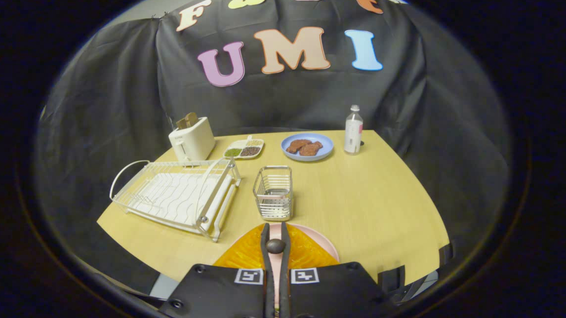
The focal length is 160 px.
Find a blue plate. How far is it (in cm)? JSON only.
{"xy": [311, 137], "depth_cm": 71.6}
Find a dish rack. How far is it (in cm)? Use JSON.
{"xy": [177, 192], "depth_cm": 49.1}
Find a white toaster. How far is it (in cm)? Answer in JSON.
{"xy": [192, 141], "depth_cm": 59.7}
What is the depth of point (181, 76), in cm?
78.4
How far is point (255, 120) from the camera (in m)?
0.941
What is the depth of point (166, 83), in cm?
81.6
